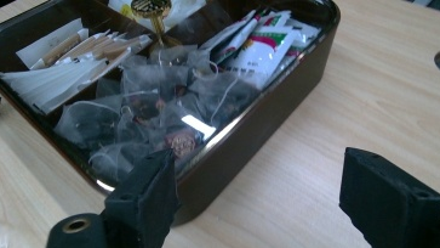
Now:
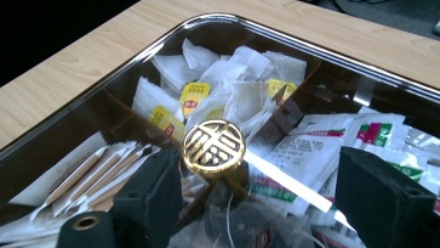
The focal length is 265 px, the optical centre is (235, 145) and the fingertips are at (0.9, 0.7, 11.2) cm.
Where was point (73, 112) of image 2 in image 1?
[59, 2]
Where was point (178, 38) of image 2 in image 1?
out of view
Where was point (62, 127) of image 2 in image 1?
[50, 12]
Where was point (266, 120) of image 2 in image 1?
[195, 10]
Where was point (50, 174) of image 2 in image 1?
[43, 44]
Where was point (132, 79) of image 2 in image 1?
out of view
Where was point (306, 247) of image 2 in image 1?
[204, 65]
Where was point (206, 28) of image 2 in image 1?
out of view
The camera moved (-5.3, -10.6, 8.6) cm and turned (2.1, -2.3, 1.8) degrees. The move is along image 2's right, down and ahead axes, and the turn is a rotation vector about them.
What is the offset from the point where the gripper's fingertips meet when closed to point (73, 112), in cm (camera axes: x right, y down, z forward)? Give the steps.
Same point in image 1: (59, 2)
Lens distortion: small
With the camera's turn undone = (59, 2) rotated by (-2.1, 2.3, -1.8) degrees = (73, 23)
Shift in y = 23 - 112 = -89 px
Pixels from centre = 23 - 145 = -122 px
Depth = (focal length * move down - pixels from centre * move ahead) / shift = (265 * (-10.6) - (-122) * 8.6) / (-89) = (-2809 - (-1049.2)) / (-89) = -1759.8 / (-89) = 19.8 cm
Right of the camera ≈ -12.3 cm
Down from the camera ≈ -2.5 cm
From the fingertips = (right, down, depth) - fingertips = (-12.3, -2.5, 19.8) - (0.9, 0.7, 11.2) = (-13.2, -3.2, 8.6) cm
Is that point where the fingertips would close? no
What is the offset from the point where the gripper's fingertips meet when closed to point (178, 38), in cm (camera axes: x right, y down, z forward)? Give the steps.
Same point in image 1: out of view, so can't triangulate
Estimated depth ≈ 24.0 cm
Right of the camera = (x - centre x) * depth / focal length = (178 - 235) * 24.0 / 265 = -5.2 cm
Down from the camera = (y - centre y) * depth / focal length = (38 - 145) * 24.0 / 265 = -9.7 cm
From the fingertips = (right, down, depth) - fingertips = (-5.2, -9.7, 24.0) - (0.9, 0.7, 11.2) = (-6.1, -10.4, 12.8) cm
Is that point where the fingertips would close? no
